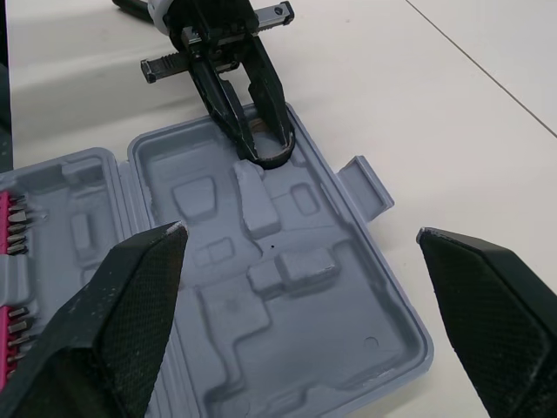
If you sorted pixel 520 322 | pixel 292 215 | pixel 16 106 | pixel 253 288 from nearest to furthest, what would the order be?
1. pixel 520 322
2. pixel 253 288
3. pixel 292 215
4. pixel 16 106

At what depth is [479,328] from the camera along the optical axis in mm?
73

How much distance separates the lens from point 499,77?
297 millimetres

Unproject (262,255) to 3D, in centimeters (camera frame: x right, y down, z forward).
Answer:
(-1.0, 2.5, 20.0)

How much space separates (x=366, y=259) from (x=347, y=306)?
0.029 metres

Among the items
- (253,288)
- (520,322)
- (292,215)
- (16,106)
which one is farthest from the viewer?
(16,106)

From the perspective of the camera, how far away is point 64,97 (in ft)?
0.901

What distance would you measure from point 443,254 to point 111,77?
29.9cm

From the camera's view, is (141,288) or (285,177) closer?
(141,288)

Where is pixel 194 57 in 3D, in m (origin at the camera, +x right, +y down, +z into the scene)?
(-0.054, -0.100, 0.216)

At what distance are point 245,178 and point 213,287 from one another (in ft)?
0.229

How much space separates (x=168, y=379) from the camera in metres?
0.156

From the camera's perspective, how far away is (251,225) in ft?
0.658

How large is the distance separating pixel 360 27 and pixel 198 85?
0.198 metres

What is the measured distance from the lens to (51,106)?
10.61 inches

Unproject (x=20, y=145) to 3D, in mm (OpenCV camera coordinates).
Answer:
(-192, -51, 249)

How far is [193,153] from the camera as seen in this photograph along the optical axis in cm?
24.1

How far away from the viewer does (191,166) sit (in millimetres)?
236

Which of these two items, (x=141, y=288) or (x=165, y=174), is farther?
(x=165, y=174)

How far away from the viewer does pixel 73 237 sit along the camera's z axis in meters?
0.202

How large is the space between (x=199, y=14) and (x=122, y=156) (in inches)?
4.40

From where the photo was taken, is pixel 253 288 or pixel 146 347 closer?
pixel 146 347

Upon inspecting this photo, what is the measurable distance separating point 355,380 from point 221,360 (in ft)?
0.220
